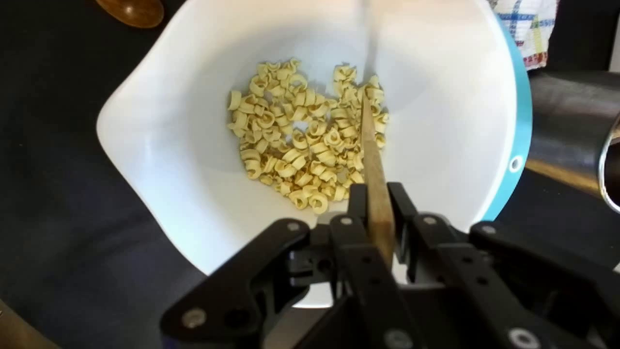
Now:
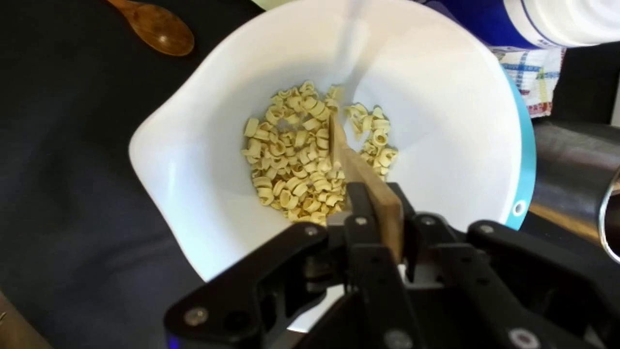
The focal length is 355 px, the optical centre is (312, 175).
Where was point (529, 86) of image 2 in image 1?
[523, 36]
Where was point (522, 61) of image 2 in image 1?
[515, 9]
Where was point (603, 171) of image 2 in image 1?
[602, 119]
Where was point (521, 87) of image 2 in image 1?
[515, 38]
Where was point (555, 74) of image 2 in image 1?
[550, 22]
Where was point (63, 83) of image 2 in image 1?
[26, 66]
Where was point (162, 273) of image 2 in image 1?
[156, 257]
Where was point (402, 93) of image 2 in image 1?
[389, 52]
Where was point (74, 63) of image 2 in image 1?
[35, 43]
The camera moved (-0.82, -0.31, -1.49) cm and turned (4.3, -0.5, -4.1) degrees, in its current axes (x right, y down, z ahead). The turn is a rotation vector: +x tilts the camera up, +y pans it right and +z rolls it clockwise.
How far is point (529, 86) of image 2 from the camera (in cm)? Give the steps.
Match in image 1: (523, 36)
Lens distortion: small
With the camera's turn undone = (523, 36) rotated by (-4.3, 0.5, 4.1) degrees = (530, 80)
Parallax in y = 80 − 86 = -6 px, too small to triangulate
Depth by eye ≈ 44.9 cm
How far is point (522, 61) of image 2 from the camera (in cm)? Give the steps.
Match in image 1: (515, 9)
Lens distortion: small
With the camera's turn undone = (515, 9) rotated by (-4.3, 0.5, 4.1) degrees = (523, 54)
Parallax in y = 54 − 61 = -7 px, too small to triangulate
Depth by eye ≈ 43.7 cm
